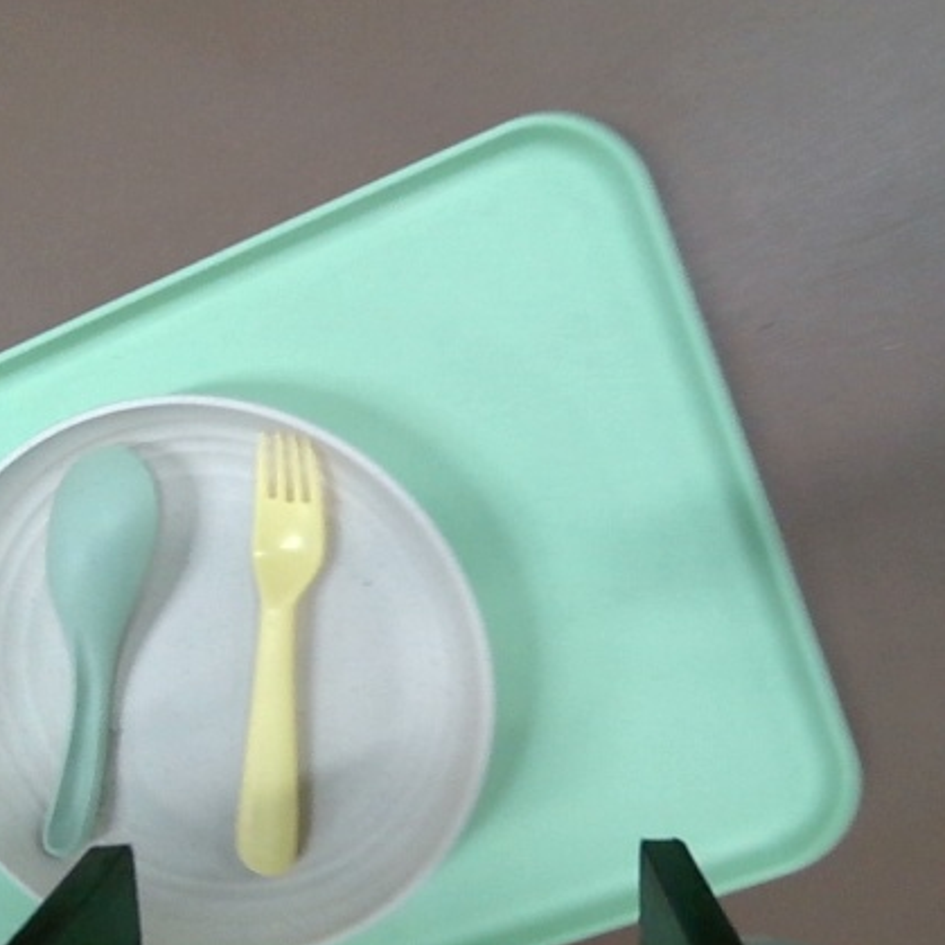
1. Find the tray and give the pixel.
(x=623, y=445)
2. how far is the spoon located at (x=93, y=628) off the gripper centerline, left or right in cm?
10.6 left
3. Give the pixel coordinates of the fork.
(x=278, y=650)
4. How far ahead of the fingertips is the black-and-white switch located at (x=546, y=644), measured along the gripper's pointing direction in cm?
Not found
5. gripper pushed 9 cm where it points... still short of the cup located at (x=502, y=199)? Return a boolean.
No cup in this image
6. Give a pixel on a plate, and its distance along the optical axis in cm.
(x=373, y=673), 30.7 cm
